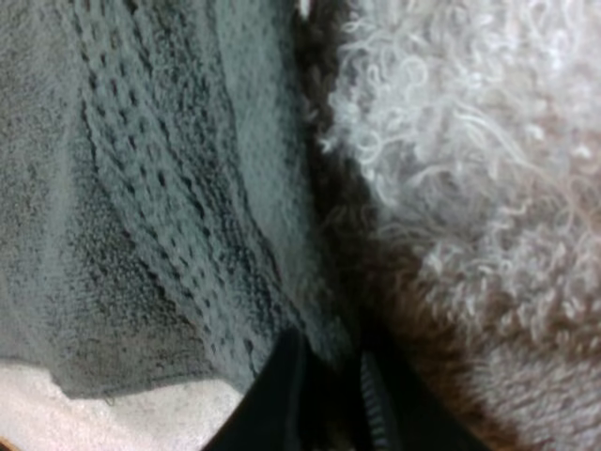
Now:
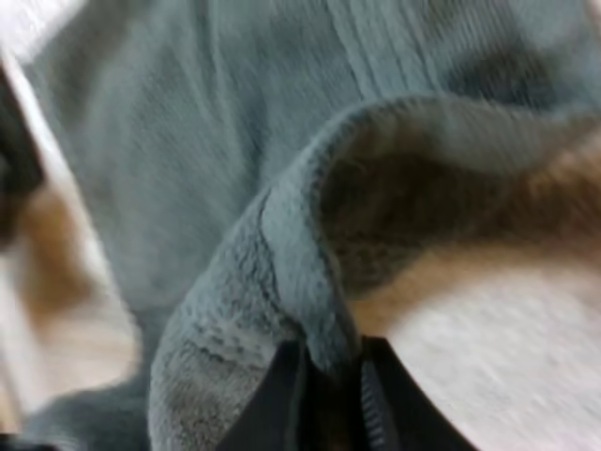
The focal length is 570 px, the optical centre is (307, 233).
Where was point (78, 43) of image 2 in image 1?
out of view
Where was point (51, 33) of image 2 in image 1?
out of view
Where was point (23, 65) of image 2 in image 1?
out of view
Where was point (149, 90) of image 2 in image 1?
out of view
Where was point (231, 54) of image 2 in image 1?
out of view
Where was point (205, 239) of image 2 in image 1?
out of view
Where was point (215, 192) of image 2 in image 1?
out of view
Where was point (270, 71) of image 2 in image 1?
out of view
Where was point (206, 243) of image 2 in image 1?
out of view
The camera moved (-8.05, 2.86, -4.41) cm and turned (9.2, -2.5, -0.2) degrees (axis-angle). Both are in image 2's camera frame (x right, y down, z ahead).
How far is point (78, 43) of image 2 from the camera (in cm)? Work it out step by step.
Match in image 1: out of view, so can't triangulate
Estimated depth ≈ 30.4 cm
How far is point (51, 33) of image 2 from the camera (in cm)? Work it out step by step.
Match in image 1: out of view, so can't triangulate
Estimated depth ≈ 31.9 cm
